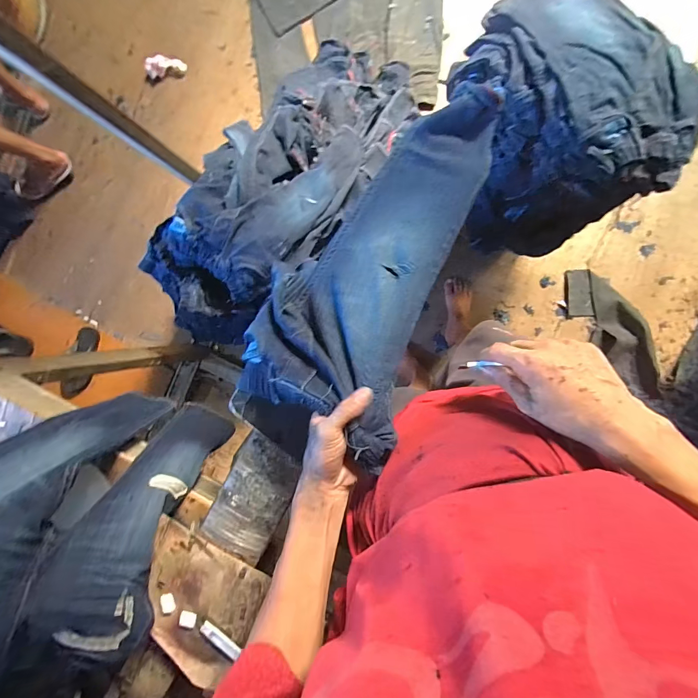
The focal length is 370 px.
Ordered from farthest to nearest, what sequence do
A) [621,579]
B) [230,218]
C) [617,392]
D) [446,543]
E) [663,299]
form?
[663,299], [230,218], [617,392], [446,543], [621,579]

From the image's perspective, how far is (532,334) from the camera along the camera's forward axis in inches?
54.65

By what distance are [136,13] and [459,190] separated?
1.789m

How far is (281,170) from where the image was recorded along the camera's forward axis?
95.1 cm

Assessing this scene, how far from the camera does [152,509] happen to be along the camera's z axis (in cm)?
52.5

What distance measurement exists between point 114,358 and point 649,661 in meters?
1.213

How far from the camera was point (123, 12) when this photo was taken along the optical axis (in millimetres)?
1448

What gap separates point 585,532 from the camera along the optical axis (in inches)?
9.36

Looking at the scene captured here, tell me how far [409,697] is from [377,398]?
255mm

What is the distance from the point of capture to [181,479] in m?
0.578

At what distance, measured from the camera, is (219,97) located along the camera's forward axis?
1.454m

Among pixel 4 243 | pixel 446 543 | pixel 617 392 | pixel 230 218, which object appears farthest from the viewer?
pixel 4 243

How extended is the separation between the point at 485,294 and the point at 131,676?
1373mm

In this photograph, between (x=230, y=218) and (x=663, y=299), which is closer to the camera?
(x=230, y=218)

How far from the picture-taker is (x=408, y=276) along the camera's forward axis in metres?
0.452

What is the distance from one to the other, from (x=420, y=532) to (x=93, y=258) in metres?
1.661

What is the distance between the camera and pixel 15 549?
420 mm

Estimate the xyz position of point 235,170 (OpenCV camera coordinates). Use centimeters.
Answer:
(-28.0, -44.0, 90.8)

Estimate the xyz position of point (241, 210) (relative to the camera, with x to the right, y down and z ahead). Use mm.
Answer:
(-256, -330, 877)

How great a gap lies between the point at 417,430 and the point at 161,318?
1.405m

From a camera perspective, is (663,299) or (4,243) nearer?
(663,299)

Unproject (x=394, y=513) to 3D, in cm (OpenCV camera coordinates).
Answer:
(4.5, 16.5, 36.9)

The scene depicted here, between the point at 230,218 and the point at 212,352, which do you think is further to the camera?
the point at 212,352
